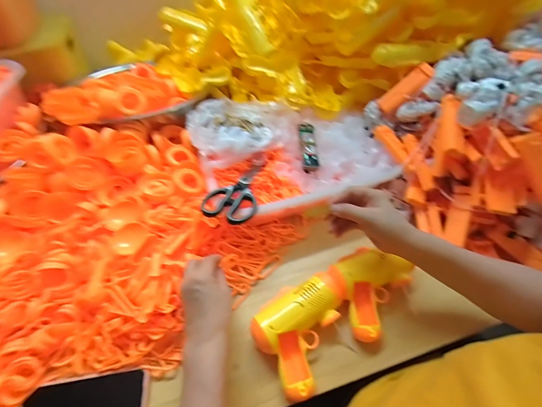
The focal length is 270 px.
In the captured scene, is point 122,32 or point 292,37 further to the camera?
point 122,32

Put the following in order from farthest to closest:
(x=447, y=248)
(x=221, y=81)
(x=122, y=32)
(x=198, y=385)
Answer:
(x=122, y=32) → (x=221, y=81) → (x=447, y=248) → (x=198, y=385)

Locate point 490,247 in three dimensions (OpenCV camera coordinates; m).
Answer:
(0.386, 0.076, 0.482)

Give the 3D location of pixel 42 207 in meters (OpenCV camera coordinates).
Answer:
(-0.393, 0.007, 0.474)

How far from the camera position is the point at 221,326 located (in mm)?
342

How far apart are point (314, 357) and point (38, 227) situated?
0.50 meters

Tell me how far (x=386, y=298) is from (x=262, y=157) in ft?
1.12

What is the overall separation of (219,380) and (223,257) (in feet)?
0.66

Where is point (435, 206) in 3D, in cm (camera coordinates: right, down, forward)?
(29.8, 0.5, 49.7)

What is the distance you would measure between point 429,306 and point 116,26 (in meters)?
1.64

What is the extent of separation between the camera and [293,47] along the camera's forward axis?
2.295 ft

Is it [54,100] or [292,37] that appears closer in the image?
[54,100]

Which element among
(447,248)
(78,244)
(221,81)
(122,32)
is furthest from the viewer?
(122,32)

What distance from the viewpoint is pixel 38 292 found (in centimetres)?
41.7

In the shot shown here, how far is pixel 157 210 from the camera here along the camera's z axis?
0.47 metres

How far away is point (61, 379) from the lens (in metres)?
0.38

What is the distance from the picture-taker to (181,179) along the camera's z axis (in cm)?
49.7

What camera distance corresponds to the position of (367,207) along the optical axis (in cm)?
39.0

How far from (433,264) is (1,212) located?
0.68 m

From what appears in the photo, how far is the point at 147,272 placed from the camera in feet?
1.38

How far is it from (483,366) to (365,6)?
23.41 inches

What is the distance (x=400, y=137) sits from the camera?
52.6cm
